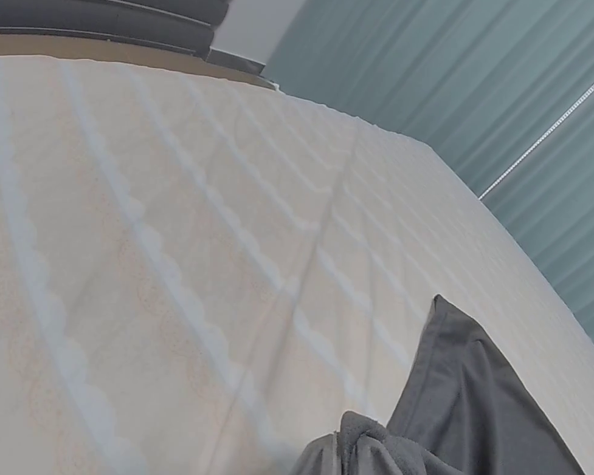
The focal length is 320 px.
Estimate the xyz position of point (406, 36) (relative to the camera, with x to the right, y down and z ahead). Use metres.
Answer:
(0.553, -1.109, 1.511)

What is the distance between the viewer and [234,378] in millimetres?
170

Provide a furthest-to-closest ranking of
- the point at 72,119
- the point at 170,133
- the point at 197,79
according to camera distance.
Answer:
the point at 197,79 > the point at 170,133 > the point at 72,119

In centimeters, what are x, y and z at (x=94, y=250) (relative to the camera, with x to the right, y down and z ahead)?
(-12.5, 0.5, 18.0)

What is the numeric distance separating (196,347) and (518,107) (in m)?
1.67

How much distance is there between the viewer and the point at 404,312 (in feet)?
1.00

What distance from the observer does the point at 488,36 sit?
124.5 cm

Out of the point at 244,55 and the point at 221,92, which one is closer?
the point at 221,92

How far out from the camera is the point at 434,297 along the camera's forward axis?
35.1 cm

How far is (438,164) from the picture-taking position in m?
1.12

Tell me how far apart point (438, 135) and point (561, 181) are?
653 millimetres

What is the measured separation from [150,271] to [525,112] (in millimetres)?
1657

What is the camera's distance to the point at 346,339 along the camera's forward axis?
23.6 centimetres

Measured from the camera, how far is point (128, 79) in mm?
336

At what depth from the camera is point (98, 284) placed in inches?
6.56

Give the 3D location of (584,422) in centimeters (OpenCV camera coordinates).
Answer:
(53.1, 33.4, 37.2)

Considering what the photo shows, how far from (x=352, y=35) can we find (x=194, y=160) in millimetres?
1862

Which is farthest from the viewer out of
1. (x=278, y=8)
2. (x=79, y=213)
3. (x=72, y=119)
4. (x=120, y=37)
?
(x=278, y=8)

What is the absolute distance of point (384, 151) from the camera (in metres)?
0.73

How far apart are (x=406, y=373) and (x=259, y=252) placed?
6.37 inches

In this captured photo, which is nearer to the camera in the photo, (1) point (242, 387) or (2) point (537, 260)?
(1) point (242, 387)

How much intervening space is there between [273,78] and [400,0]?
100.1cm

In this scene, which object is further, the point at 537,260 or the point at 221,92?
the point at 537,260
